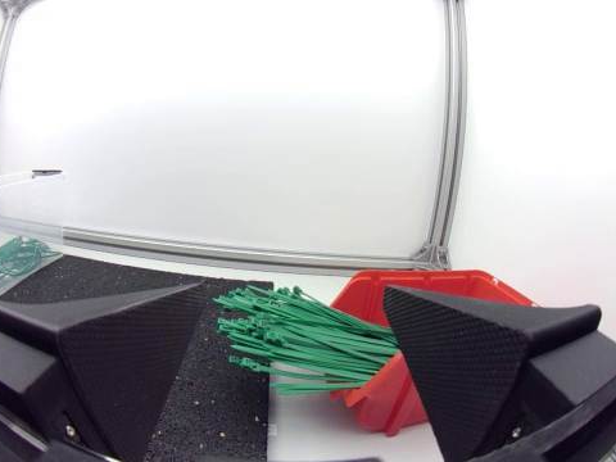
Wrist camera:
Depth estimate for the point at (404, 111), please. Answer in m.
0.583 meters
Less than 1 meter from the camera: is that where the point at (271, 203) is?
yep
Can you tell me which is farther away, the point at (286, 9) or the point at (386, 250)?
the point at (386, 250)
